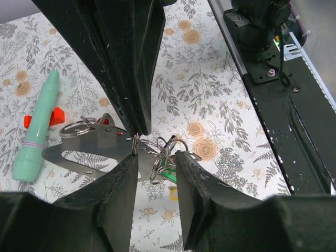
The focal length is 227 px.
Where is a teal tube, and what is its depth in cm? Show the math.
Location: (37, 128)
Edges: (22, 181), (56, 70)
Apparent size = √((56 − 22)² + (181 − 70)²) = 116 px
Real size ≈ 23.5 cm
Depth = focal length × real size / apparent size = 227 × 23.5 / 116 = 46.0 cm
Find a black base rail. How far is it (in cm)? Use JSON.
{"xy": [292, 105], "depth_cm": 40.4}
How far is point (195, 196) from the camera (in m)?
0.078
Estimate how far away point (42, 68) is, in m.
0.535
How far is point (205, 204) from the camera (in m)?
0.066
